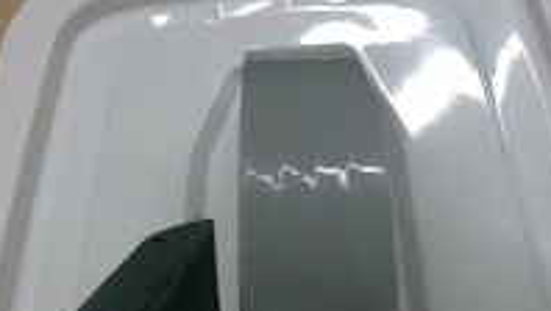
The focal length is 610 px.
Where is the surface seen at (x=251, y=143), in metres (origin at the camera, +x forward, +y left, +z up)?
(0.106, 0.004, 0.002)

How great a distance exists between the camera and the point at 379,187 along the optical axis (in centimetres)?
9.8

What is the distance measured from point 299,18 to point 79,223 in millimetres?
86

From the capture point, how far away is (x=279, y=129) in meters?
0.108

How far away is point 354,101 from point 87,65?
0.343ft

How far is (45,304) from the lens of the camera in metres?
0.146

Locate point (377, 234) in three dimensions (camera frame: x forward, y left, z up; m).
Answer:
(0.094, -0.016, -0.013)

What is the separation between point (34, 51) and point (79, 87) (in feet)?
0.052

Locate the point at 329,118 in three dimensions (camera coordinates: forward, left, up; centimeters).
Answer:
(11.0, -1.0, 0.7)

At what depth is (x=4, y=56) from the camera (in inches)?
7.41

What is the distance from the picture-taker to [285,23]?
0.187m

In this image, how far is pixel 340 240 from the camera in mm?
95

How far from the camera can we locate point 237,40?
187 millimetres

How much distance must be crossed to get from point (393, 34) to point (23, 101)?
0.341 ft

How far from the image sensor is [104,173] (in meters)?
0.167

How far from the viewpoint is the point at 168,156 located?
167mm

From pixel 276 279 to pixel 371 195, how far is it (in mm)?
20

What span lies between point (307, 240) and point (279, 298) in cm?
1.0
